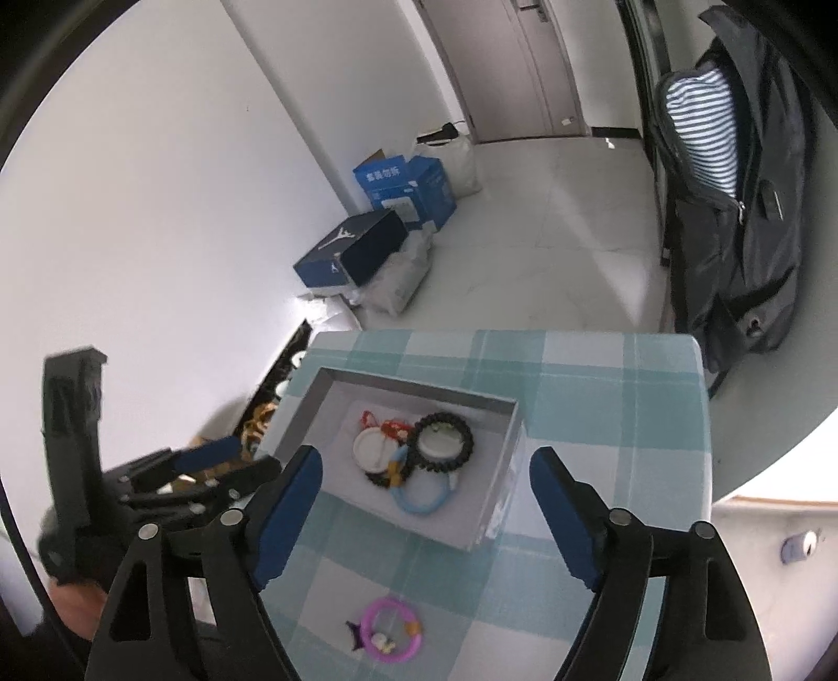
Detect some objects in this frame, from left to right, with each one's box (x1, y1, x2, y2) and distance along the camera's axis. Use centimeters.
- gray open box: [273, 368, 523, 550]; 29.4 cm
- blue cardboard box: [294, 209, 408, 294]; 94.1 cm
- white plastic bag: [304, 295, 361, 344]; 104.8 cm
- blue cardboard box: [354, 156, 456, 230]; 115.0 cm
- purple hair tie: [360, 597, 423, 664]; 17.3 cm
- white plastic bag: [361, 225, 435, 316]; 99.5 cm
- black beaded bracelet: [365, 456, 416, 489]; 25.7 cm
- light blue hair tie: [390, 445, 457, 515]; 23.5 cm
- black beaded bracelet: [406, 412, 474, 473]; 24.7 cm
- white plastic bag: [414, 134, 482, 199]; 124.4 cm

